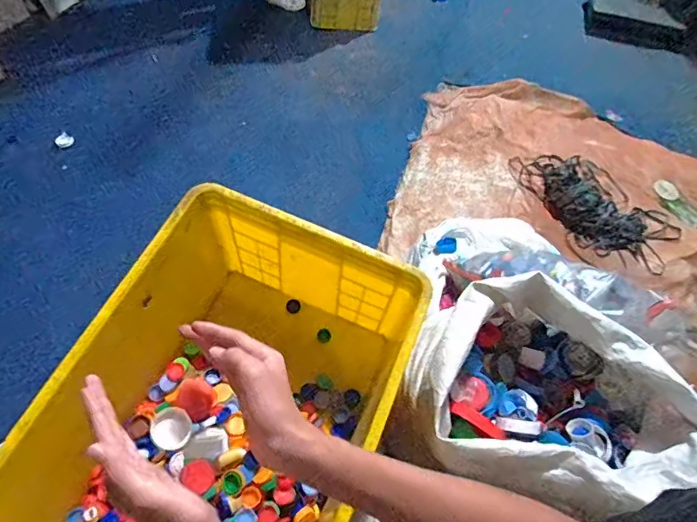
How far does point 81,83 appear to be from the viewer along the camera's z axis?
229.9 cm

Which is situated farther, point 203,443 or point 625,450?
point 625,450

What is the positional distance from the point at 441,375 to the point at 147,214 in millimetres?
1939

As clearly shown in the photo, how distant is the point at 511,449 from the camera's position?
0.616 meters

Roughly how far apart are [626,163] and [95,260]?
96.53 inches

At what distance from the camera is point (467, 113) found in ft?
8.152

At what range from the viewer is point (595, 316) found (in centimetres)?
69.3

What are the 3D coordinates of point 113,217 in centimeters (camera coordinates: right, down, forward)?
(-108.7, -20.3, 210.9)

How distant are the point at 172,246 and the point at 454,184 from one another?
1500 millimetres

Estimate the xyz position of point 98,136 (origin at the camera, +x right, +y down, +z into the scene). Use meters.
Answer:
(-1.194, -0.594, 2.177)

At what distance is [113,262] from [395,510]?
1989 millimetres

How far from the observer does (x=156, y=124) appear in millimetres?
2281

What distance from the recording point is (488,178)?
2.121 m

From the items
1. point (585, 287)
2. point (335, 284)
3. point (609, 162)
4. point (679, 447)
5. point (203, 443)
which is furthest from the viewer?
point (609, 162)

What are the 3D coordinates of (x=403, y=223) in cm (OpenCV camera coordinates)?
(23.0, -16.0, 195.6)

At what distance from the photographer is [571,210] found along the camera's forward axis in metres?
1.938

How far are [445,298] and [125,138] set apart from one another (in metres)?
1.809

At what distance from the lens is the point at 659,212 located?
1.991 metres

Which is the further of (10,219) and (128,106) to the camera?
(128,106)

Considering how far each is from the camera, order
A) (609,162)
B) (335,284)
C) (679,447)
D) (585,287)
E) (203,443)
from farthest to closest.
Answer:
(609,162) > (585,287) > (335,284) > (679,447) > (203,443)

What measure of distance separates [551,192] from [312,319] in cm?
143.4

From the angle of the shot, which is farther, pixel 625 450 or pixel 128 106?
pixel 128 106

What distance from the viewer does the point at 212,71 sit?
2520 millimetres
